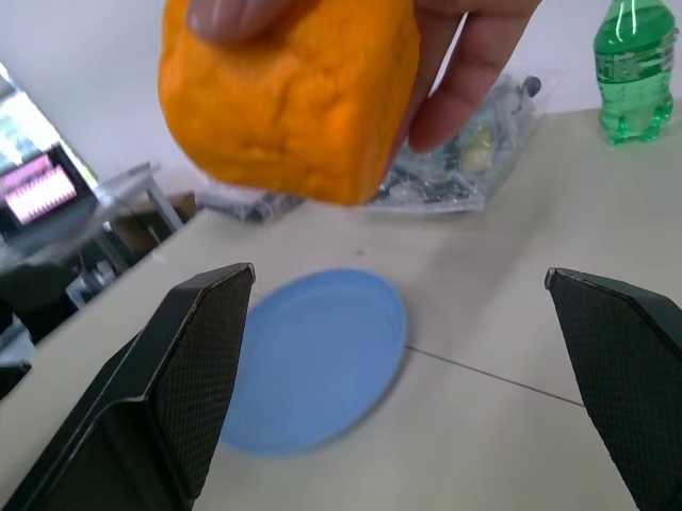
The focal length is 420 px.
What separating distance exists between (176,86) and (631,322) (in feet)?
0.345

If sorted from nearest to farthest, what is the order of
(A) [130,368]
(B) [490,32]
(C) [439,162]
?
(A) [130,368], (B) [490,32], (C) [439,162]

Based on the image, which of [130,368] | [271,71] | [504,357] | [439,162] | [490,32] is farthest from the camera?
[439,162]

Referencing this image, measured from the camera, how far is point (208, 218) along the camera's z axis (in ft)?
2.610

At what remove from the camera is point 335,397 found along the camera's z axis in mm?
340

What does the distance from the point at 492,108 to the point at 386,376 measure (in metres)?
0.394

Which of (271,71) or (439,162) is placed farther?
(439,162)

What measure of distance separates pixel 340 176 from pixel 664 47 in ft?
1.555

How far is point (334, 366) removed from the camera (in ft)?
1.206

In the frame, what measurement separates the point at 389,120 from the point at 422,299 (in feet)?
1.004

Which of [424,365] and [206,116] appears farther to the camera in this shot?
[424,365]

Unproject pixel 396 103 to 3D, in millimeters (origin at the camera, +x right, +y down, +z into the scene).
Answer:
(15, -38, 105)

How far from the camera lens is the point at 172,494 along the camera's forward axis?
65 millimetres

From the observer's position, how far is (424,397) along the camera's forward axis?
313 millimetres

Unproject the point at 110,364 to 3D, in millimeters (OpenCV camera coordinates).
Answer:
(-34, 16, 63)

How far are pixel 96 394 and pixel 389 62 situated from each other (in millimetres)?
83

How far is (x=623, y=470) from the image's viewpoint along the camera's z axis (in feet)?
0.242

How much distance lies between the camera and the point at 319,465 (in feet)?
0.994

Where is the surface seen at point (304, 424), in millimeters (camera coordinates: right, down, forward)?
(-25, 133, 331)

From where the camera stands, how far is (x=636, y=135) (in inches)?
17.62

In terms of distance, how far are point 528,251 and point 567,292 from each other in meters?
0.319

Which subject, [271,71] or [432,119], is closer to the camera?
[271,71]

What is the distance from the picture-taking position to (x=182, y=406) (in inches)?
2.53
